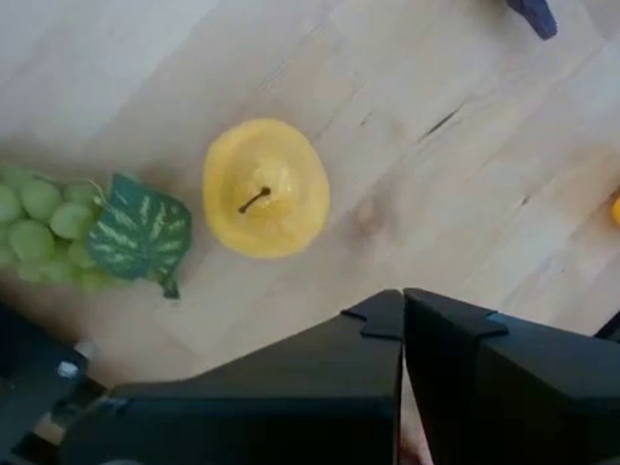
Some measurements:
[request] Is the spot at pixel 54,386 nearer the camera than the yellow pear-like fruit at 266,187, or is it the reverse?
[reply] The yellow pear-like fruit at 266,187.
[request] If I'm looking through this camera, how far away is the spot at pixel 0,321? A rough figure will do.
[reply] Roughly 26 cm.
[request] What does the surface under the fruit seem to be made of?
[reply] Light-colored wood
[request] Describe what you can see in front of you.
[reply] A yellow fruit with a dark stem sits on a pale wooden surface, next to a bunch of green grapes with a dark green leaf. Black gripper fingers reach in from the bottom, and small parts of a dark object and an orange-yellow object show at the edges.
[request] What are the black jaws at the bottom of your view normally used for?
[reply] They are used for gripping and picking up objects.
[request] Compute the norm of the vector from the yellow pear-like fruit at 266,187 to the spot at pixel 54,386. A rough figure will do.
[reply] Roughly 19 cm.
